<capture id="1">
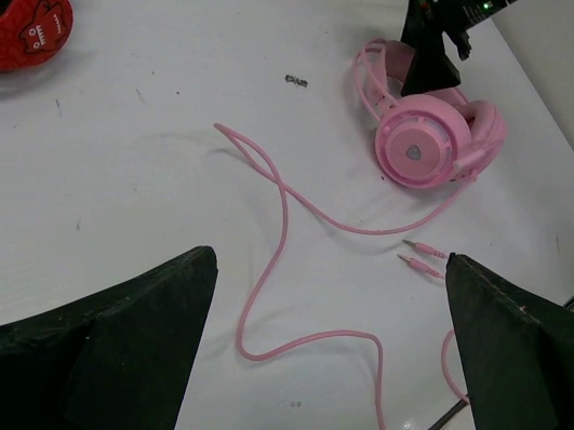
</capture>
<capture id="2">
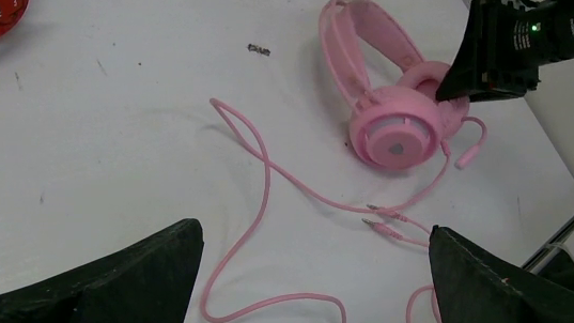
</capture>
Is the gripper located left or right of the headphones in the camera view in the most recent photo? left
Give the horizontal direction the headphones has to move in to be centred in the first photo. left
